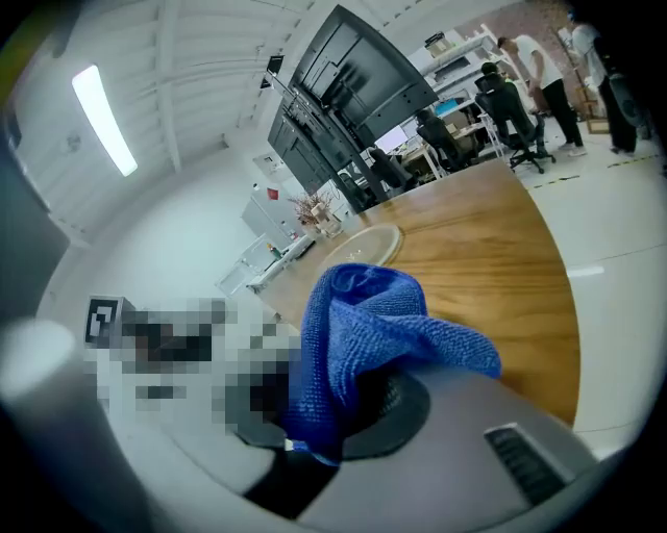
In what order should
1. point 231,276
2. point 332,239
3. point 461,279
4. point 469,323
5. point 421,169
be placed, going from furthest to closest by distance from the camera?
point 421,169 → point 231,276 → point 332,239 → point 461,279 → point 469,323

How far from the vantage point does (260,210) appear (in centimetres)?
179.5

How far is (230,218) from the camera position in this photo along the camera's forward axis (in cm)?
200.4

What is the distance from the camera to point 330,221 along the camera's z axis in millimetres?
687

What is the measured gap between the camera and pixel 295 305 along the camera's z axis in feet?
1.375

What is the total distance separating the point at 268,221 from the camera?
1.842 metres

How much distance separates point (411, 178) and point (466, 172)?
1.856 m

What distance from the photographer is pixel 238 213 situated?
205.6 centimetres

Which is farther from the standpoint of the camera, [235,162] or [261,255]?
[235,162]

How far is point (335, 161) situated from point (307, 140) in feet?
0.717

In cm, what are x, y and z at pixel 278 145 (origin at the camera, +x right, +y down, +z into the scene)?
(-45.2, -105.1, 115.3)

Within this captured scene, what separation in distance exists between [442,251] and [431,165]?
91.80 inches

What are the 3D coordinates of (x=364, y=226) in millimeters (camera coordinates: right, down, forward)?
(124, -142, 566)

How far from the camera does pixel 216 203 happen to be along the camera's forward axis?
189.9cm

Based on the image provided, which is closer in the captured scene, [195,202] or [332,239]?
[332,239]

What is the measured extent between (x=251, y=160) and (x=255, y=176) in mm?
319

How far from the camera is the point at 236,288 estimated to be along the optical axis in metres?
1.616
